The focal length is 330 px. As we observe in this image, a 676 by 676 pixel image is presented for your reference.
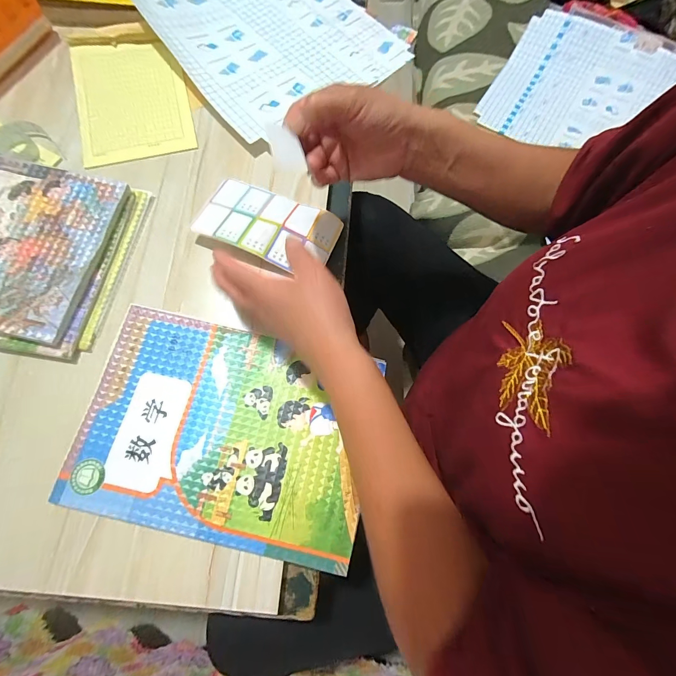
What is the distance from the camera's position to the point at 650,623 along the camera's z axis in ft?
0.40

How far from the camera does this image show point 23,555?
0.27m

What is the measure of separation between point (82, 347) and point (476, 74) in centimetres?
83.5

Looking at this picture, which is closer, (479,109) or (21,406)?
(21,406)

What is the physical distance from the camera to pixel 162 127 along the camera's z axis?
39.8 centimetres

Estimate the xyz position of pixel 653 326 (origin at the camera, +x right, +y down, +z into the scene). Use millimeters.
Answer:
(159, -6, 164)

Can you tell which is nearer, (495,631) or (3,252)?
(495,631)

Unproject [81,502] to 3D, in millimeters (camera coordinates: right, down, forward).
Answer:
(-217, 140, 276)

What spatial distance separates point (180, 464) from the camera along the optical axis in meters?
0.29

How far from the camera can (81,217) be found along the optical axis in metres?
0.34

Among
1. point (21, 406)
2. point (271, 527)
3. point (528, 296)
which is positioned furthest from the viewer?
point (21, 406)

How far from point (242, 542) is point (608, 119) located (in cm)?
89.9

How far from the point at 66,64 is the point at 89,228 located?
0.922ft

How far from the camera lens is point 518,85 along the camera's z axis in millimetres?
641

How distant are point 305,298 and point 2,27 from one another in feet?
1.73

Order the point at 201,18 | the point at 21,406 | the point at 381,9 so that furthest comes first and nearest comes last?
the point at 381,9 > the point at 201,18 > the point at 21,406

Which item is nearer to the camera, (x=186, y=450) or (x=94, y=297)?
(x=186, y=450)

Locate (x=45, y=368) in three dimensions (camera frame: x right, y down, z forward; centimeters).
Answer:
(-28.3, 2.9, 31.6)

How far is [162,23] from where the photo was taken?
1.319 feet

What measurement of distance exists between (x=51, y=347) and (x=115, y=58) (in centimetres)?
38.6

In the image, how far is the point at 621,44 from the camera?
2.048 feet

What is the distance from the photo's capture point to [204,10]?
1.443 feet

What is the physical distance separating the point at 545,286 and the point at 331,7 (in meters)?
0.51
